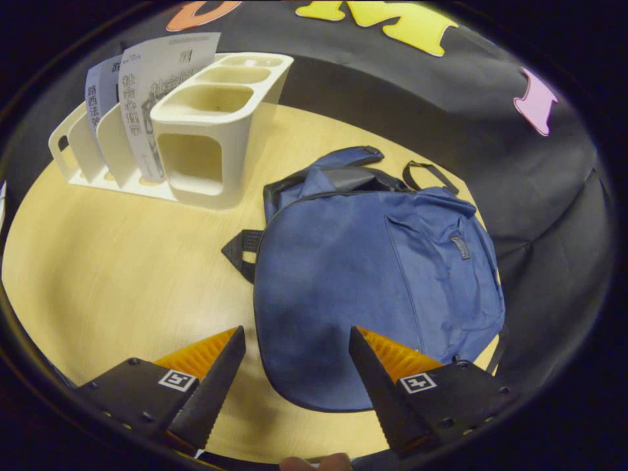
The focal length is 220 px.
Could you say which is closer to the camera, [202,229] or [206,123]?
[206,123]

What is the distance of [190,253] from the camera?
0.248m

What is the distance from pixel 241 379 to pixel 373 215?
28.7 centimetres

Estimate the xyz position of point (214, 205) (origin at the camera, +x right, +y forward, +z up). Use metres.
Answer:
(-0.141, 0.285, 0.053)

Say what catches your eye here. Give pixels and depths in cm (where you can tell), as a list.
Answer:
- schoolbag (371,281)
- counter (130,275): 20.5 cm

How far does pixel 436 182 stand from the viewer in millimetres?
510

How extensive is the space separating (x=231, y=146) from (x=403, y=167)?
428 millimetres

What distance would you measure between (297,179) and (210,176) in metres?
0.119

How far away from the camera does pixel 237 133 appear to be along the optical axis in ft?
0.618

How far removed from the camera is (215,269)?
0.247 meters

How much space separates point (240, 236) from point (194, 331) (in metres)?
0.149

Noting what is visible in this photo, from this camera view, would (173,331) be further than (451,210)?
No

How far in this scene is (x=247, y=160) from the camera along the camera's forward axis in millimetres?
253

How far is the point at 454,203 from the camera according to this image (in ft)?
1.094

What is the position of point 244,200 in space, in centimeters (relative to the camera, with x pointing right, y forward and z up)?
(-10.4, 31.2, 6.2)

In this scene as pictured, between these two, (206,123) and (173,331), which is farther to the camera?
(173,331)

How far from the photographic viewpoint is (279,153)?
1.268 ft

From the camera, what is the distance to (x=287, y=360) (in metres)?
0.172
